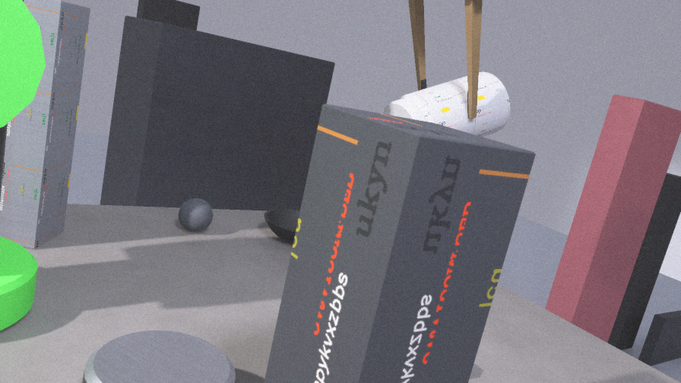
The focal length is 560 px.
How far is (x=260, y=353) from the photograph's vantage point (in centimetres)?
43.3

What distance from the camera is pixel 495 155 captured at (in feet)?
0.799

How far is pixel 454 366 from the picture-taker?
0.897ft

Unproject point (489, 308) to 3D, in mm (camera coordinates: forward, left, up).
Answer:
(276, -73, -57)

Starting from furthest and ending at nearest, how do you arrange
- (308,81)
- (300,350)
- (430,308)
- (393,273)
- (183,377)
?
(308,81) > (183,377) > (300,350) > (430,308) > (393,273)

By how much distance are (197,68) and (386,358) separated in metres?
1.852

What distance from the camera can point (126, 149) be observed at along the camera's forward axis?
2.098 meters

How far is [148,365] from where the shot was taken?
0.325 metres

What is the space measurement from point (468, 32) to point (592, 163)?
1.524m

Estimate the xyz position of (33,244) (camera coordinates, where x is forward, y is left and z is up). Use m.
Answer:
(0.523, 0.285, -0.049)

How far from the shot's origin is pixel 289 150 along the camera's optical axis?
225.6cm

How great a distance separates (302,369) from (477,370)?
262 mm

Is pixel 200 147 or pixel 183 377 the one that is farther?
pixel 200 147

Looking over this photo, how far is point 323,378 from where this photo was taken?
257mm

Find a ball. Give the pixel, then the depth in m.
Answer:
[195, 215], 0.648 m

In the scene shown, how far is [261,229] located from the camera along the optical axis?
736 mm

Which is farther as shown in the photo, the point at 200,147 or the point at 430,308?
the point at 200,147

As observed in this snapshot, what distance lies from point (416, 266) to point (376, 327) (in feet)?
0.098
